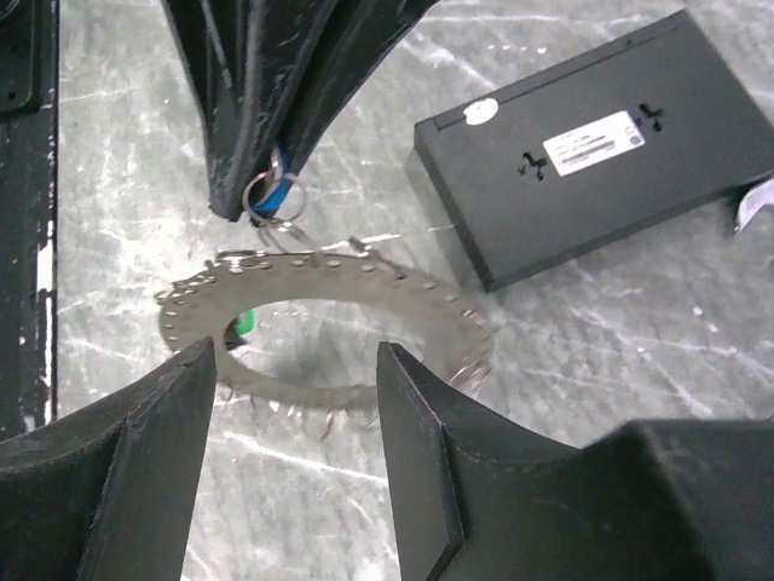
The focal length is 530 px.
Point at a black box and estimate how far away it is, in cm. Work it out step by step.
Pixel: (604, 145)
Edges: (449, 213), (743, 89)
Span in pixels = sqrt((743 - 449)^2 + (213 - 89)^2) = 319 px
True span: about 15.9 cm
Depth = focal length * true span / span in pixels = 530 * 15.9 / 319 = 26.4 cm
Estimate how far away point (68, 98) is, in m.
0.369
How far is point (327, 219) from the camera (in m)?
0.314
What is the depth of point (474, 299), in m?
0.288
